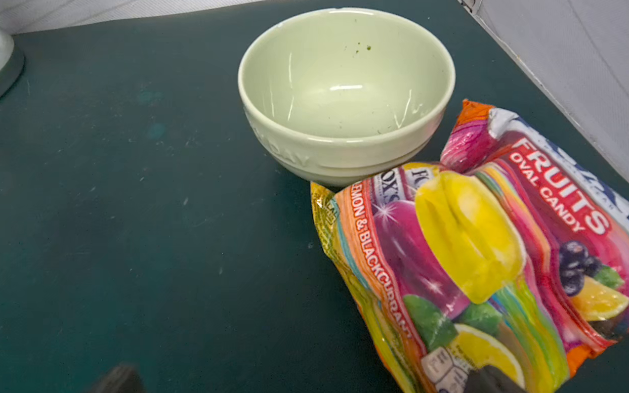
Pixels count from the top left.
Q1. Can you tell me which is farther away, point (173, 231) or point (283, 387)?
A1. Point (173, 231)

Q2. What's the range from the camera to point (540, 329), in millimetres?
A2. 135 mm

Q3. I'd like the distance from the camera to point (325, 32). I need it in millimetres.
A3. 232 mm

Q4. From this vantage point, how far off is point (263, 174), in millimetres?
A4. 234 mm

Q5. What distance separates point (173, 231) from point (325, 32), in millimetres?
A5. 159 mm

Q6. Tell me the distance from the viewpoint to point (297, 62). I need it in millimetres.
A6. 235 mm

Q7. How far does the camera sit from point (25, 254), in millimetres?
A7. 197 mm

